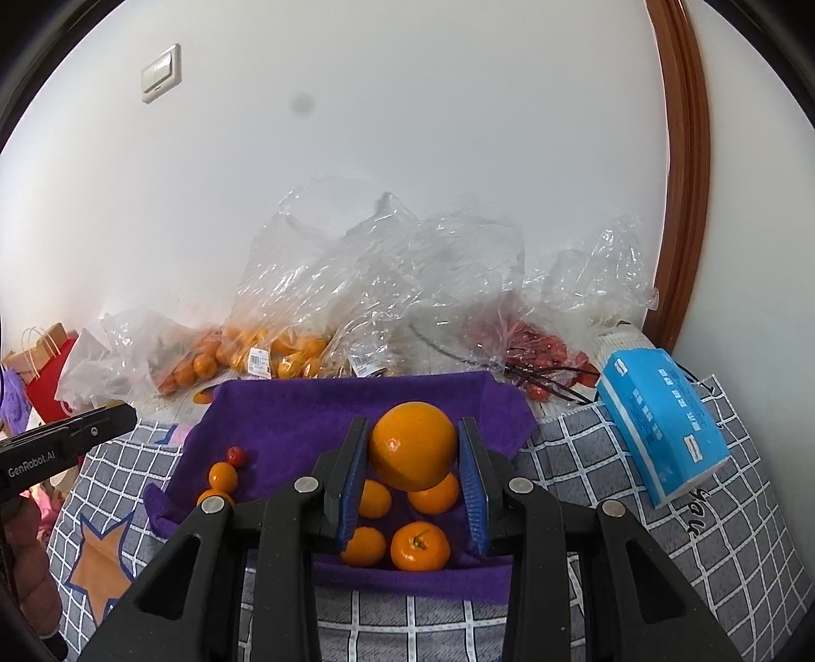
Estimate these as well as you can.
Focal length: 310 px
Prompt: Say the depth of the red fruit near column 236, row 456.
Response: Approximately 27.4 centimeters.

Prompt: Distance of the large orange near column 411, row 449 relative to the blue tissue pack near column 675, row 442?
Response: Approximately 23.6 centimeters.

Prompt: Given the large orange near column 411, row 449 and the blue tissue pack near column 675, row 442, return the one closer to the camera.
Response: The large orange.

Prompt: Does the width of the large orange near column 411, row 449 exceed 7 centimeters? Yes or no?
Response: No.

